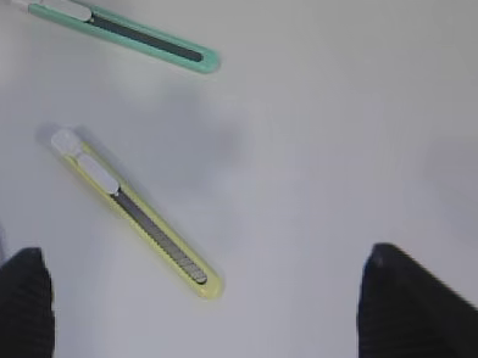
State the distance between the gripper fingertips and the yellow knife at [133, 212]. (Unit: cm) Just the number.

21.8

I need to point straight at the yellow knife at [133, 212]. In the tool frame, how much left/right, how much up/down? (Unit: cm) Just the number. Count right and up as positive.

[-3.6, -10.4]

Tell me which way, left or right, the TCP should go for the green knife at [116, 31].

left

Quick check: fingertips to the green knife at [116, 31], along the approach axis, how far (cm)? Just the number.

25.5

